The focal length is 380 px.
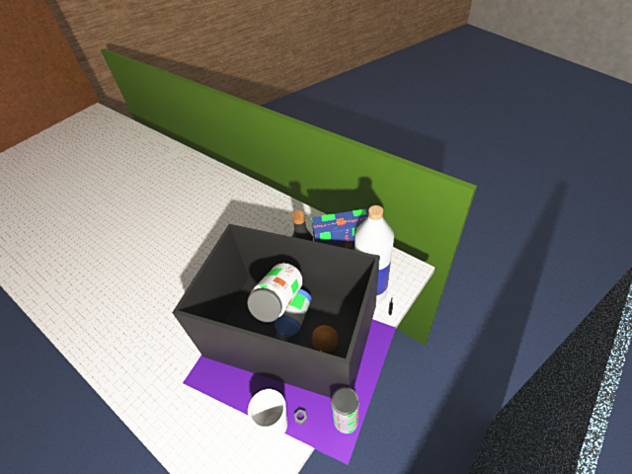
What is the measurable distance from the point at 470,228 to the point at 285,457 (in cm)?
168.4

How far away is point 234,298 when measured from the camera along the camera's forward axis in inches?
41.33

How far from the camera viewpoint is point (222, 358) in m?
0.922

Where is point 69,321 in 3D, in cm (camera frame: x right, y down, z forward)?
(-68.1, 23.3, 106.2)

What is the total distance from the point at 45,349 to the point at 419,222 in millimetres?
1819

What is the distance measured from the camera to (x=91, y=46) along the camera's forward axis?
2.274m

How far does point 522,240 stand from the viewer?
2041 millimetres

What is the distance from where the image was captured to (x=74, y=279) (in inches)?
45.54

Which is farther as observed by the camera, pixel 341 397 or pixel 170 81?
pixel 170 81

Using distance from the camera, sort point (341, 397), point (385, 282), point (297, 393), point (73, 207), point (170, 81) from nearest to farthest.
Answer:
point (341, 397) → point (297, 393) → point (385, 282) → point (73, 207) → point (170, 81)

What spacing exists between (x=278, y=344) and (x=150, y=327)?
0.478m

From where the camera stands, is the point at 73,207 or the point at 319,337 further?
the point at 73,207

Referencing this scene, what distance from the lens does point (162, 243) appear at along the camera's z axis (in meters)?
1.228

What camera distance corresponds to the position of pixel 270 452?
2.662 feet

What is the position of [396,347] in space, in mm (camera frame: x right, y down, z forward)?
(357, 489, 1706)

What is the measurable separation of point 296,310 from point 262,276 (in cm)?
17.6

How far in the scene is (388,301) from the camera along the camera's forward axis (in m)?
1.028

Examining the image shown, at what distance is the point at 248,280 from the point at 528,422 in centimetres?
78.2

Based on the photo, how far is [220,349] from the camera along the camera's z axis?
2.857ft

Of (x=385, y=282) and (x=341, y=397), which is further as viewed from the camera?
(x=385, y=282)

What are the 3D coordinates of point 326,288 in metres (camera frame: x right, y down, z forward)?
(0.027, 0.137, 1.018)

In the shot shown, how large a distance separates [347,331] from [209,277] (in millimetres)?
366

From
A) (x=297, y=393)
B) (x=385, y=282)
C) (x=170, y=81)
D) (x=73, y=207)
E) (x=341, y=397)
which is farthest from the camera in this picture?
(x=170, y=81)
